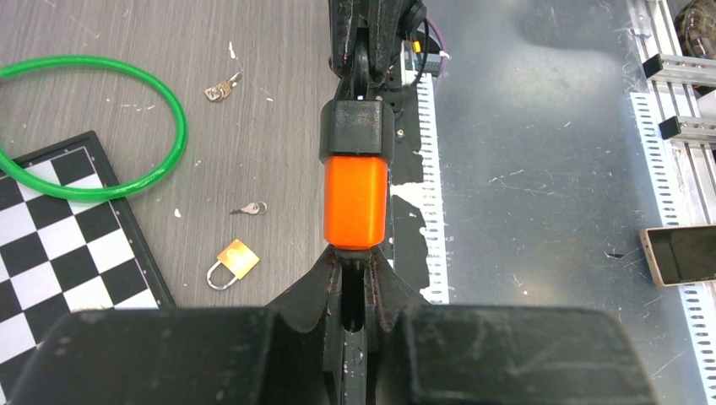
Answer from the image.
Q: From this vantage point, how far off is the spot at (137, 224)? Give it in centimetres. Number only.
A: 39.2
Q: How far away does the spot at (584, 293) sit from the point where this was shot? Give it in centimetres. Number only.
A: 47.2
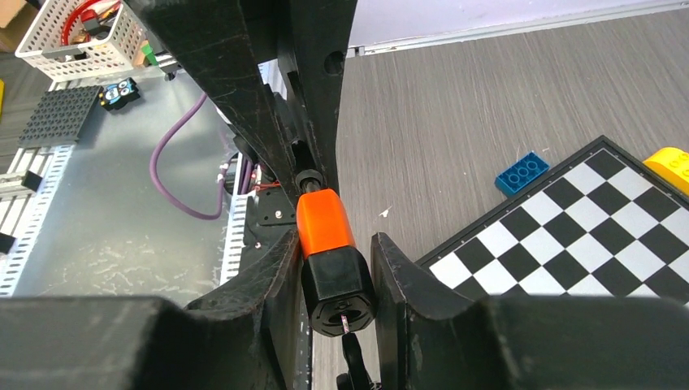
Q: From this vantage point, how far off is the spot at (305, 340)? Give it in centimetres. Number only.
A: 43.1
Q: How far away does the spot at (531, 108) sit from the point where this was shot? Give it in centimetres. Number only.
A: 52.7
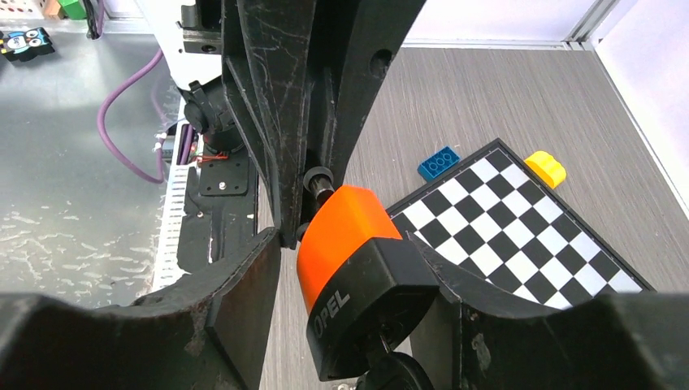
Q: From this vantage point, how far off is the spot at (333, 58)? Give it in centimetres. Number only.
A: 11.6
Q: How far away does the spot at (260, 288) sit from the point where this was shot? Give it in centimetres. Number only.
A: 10.8
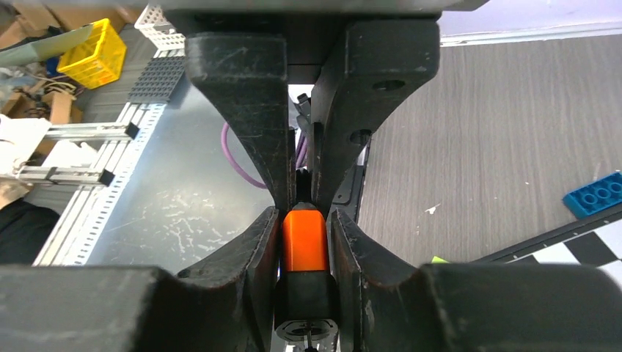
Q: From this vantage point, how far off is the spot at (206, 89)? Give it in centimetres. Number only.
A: 7.2
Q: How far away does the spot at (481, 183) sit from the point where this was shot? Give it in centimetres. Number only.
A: 43.3
